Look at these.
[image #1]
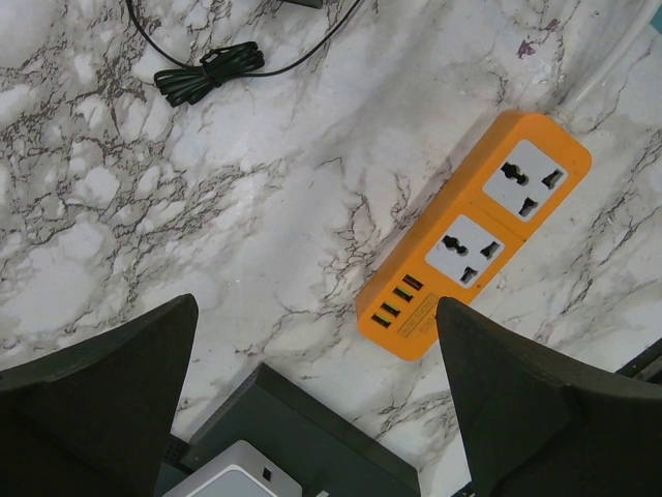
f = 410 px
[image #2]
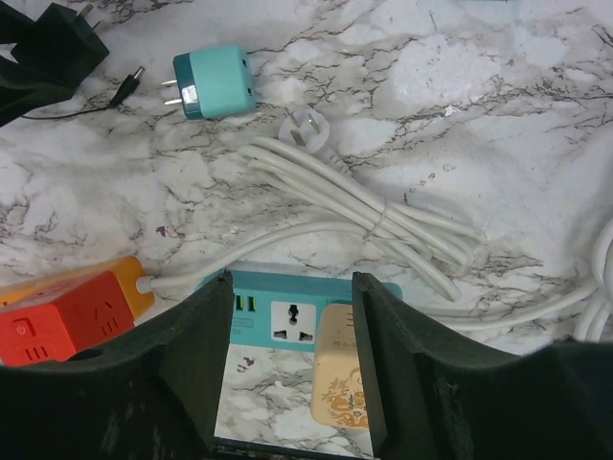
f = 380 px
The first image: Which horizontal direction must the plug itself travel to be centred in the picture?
left
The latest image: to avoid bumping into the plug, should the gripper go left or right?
right
